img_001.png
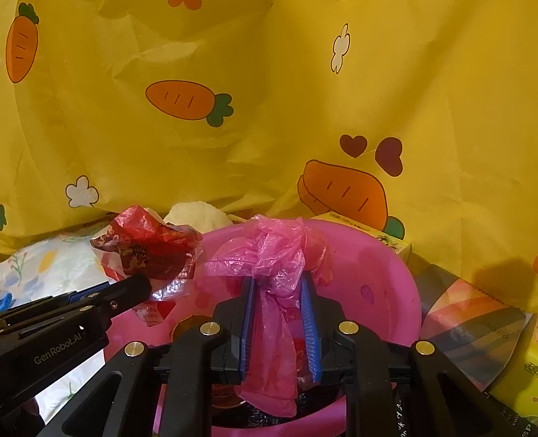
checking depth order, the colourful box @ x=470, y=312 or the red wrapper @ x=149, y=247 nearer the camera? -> red wrapper
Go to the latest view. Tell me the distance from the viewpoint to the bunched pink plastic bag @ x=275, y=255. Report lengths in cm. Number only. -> 12.1
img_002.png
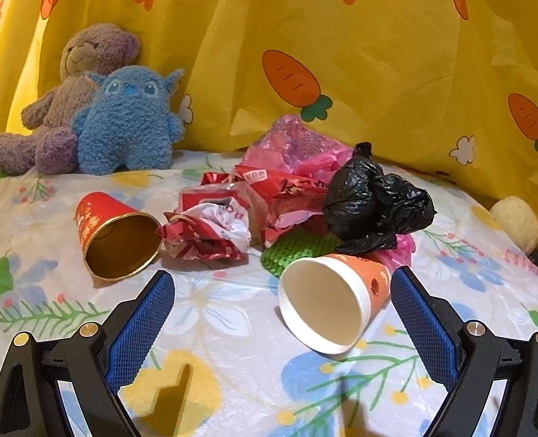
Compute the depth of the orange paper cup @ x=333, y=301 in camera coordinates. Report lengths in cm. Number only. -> 17.8
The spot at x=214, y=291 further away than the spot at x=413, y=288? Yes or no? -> Yes.
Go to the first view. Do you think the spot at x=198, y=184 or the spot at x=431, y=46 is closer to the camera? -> spot at x=431, y=46
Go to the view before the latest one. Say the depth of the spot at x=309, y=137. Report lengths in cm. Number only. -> 38.4
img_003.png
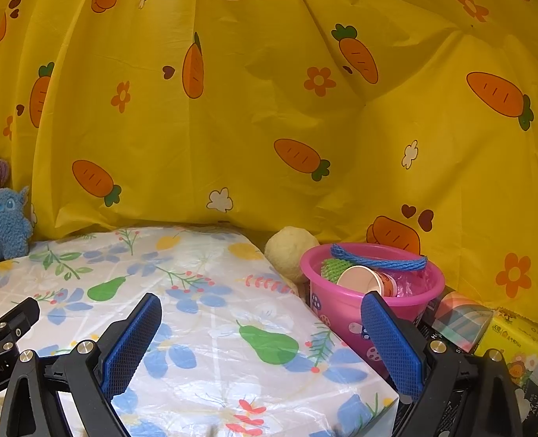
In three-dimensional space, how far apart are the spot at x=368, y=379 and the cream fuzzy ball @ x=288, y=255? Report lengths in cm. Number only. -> 36.0
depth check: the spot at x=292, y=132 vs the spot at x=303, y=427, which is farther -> spot at x=292, y=132
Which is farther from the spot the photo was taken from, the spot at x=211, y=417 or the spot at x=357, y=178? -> spot at x=357, y=178
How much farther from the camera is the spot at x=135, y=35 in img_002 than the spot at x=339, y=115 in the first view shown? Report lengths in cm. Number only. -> 17.4
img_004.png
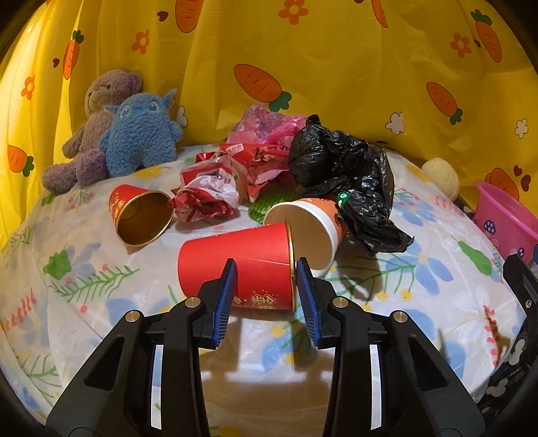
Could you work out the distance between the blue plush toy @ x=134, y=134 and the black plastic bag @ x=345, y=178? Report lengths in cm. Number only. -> 40.8
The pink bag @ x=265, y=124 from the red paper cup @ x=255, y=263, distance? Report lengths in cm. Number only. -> 20.6
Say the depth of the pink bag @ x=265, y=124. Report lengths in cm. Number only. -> 26.3
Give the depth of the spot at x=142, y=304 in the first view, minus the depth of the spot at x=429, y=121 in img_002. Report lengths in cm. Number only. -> -25.8
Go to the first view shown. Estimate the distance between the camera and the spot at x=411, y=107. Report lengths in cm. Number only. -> 23.1
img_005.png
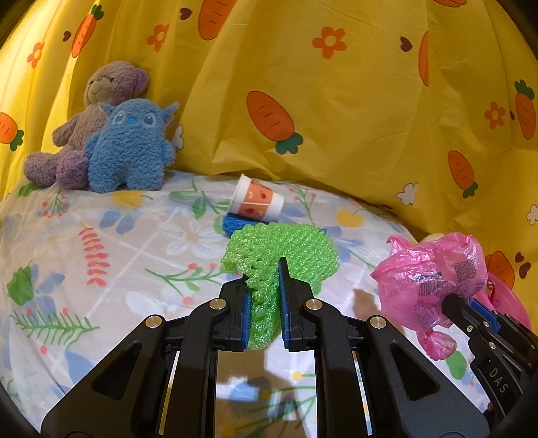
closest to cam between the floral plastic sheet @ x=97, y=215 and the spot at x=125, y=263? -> spot at x=125, y=263
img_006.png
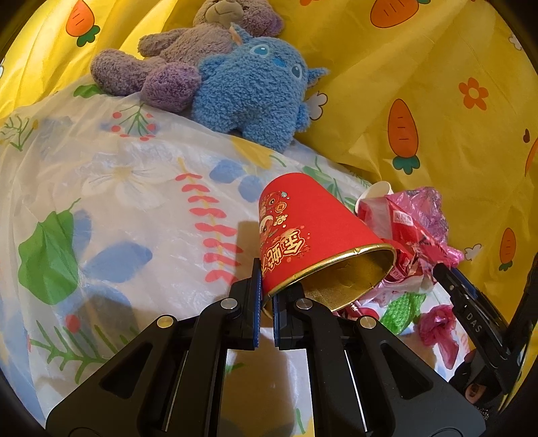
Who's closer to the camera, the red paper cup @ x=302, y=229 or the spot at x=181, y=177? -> red paper cup @ x=302, y=229
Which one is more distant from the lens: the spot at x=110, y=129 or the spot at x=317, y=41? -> spot at x=317, y=41
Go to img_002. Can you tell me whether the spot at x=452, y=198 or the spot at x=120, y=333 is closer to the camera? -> spot at x=120, y=333
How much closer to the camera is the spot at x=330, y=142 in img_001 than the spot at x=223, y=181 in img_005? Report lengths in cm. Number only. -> 11.1
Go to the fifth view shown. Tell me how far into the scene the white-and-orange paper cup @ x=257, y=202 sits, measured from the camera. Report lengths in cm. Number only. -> 33.4
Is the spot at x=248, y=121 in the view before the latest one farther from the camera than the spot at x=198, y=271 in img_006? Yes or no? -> Yes.
